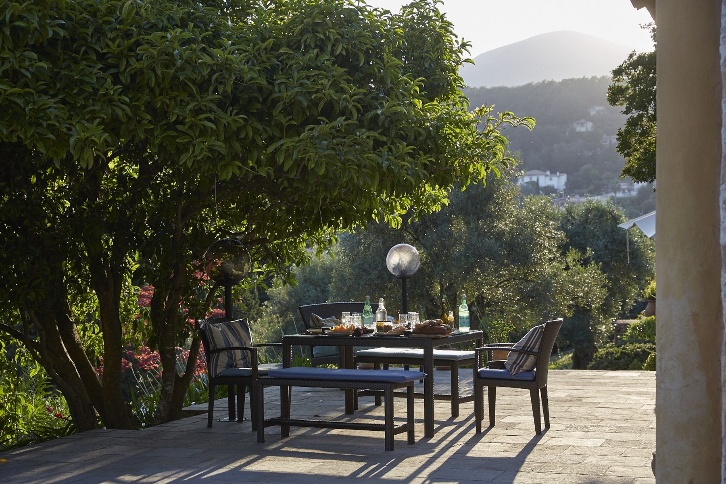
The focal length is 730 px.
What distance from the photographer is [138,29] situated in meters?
4.40

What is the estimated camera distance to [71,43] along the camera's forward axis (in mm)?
4355

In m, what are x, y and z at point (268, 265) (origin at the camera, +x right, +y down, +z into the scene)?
(-0.89, 0.22, 6.95)

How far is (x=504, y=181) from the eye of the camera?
44.3ft

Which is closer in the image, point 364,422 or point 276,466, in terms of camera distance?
point 276,466

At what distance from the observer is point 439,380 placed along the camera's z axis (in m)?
8.25

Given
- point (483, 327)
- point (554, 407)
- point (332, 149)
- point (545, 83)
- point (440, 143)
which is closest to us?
point (332, 149)

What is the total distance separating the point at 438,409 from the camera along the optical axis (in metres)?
6.40

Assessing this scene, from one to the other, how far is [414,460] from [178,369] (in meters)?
5.76

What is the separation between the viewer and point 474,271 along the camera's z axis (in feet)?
41.6

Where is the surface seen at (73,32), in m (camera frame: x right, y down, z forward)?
(-1.72, -1.25, 4.35)

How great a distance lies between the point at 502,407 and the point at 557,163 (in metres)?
35.8

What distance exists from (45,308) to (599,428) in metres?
4.26

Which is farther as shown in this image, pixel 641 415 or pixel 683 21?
pixel 641 415

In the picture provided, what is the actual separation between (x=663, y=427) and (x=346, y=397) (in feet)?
12.5

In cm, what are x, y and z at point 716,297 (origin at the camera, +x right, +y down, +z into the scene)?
(121, 19, 251)

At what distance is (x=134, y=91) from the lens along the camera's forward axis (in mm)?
4297

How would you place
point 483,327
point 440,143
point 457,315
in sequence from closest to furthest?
point 440,143 → point 483,327 → point 457,315

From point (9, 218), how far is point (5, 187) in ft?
0.75

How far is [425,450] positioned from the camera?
4750mm

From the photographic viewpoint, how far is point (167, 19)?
14.8ft

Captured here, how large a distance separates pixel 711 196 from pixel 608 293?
54.0 ft

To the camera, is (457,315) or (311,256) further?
(311,256)
